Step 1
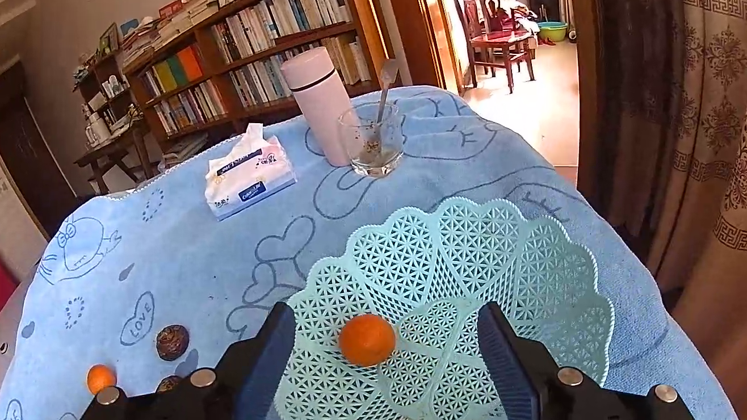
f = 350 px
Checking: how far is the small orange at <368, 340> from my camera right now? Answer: 0.226 m
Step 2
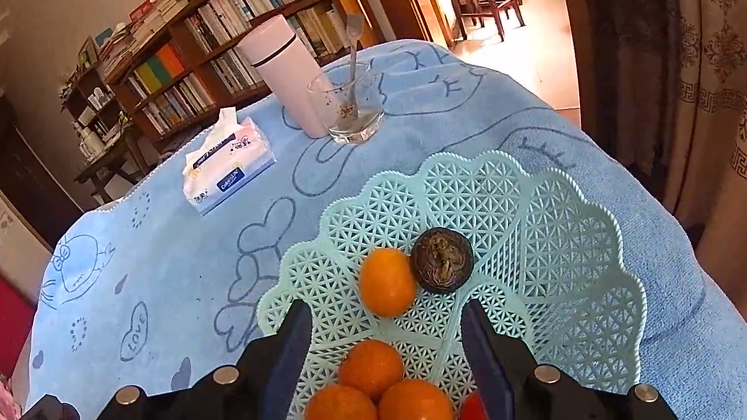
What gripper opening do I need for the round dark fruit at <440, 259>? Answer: 0.040 m
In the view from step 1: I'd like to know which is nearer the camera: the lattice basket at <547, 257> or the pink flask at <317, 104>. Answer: the lattice basket
